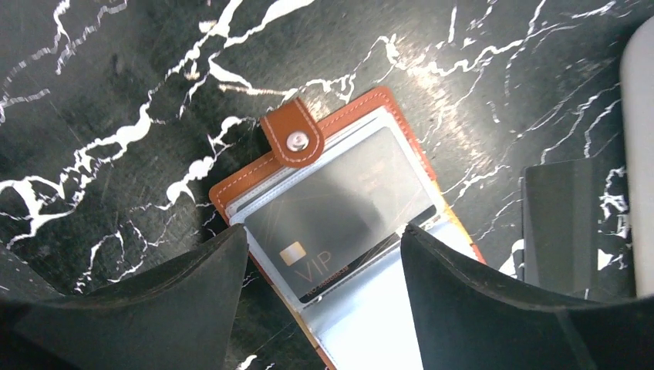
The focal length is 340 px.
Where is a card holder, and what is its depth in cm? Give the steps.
Pixel: (325, 198)
Endpoints: (274, 289), (436, 177)
Apparent size = sqrt((436 - 274)^2 + (289 - 177)^2) = 197 px
Actual size ≈ 10.2 cm
Depth = focal length * actual size / apparent size = 340 * 10.2 / 197 = 17.6 cm
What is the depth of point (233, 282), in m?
0.125
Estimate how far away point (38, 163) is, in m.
0.150
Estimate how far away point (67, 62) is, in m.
0.146
